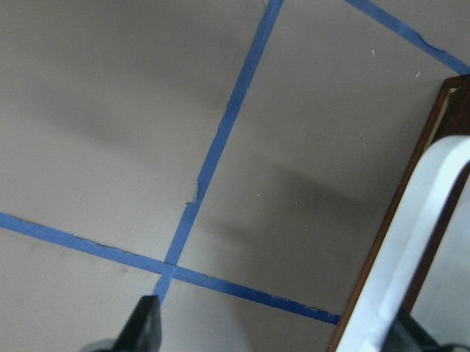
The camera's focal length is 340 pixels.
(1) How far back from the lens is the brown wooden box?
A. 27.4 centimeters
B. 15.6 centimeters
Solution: A
